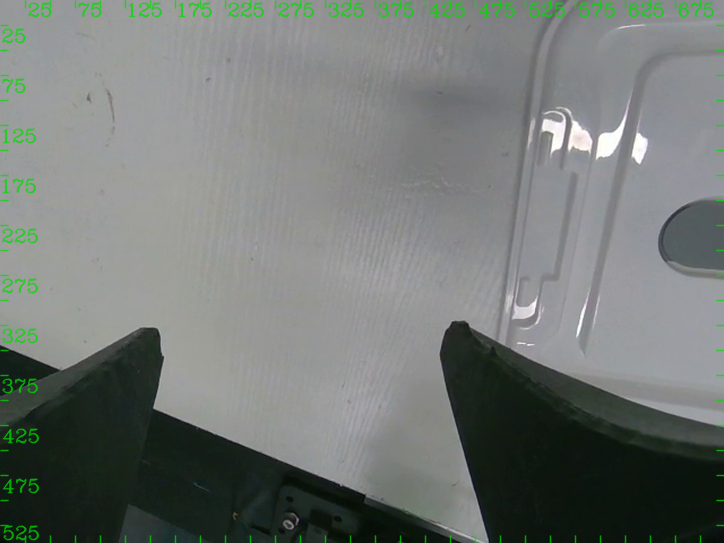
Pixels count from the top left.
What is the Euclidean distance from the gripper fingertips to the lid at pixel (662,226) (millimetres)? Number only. 186
